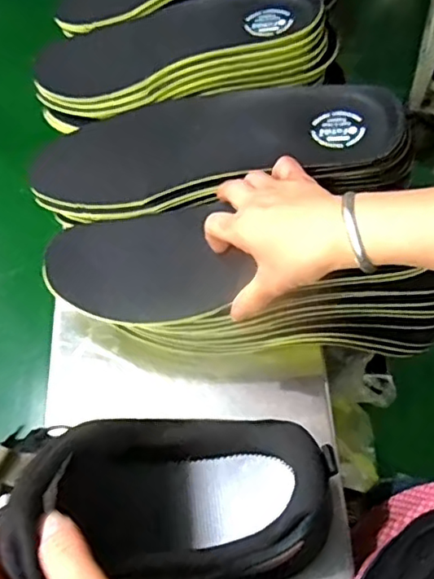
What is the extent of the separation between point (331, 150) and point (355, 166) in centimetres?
2.5

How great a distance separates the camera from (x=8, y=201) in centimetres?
62.0

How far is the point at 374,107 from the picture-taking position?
478mm

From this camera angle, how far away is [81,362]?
0.540 m

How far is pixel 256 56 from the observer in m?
0.526

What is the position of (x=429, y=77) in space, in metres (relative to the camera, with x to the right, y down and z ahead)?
(0.524, -0.521, 1.456)

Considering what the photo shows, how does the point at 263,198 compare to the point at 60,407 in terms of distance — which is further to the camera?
the point at 60,407

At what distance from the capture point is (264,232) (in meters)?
0.393

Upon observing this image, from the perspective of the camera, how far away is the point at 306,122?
0.491 meters

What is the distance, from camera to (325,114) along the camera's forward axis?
1.611 feet

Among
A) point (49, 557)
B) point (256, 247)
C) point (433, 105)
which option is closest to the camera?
point (49, 557)

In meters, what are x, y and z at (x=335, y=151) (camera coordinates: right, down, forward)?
(0.096, -0.112, 0.480)

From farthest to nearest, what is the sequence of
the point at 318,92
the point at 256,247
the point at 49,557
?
the point at 318,92 > the point at 256,247 > the point at 49,557

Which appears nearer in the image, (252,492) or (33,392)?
(252,492)

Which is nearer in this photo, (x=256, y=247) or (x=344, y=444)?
(x=256, y=247)

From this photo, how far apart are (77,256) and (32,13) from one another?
0.407m

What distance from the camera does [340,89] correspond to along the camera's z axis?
490mm

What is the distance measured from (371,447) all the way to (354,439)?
0.166ft

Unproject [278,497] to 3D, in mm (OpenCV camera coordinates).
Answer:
(43, 143, 404)

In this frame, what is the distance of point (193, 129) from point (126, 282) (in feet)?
0.469

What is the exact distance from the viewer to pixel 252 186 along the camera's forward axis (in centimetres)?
43.6

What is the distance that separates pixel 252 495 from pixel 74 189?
304 millimetres

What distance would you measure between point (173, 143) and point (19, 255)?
0.663 ft
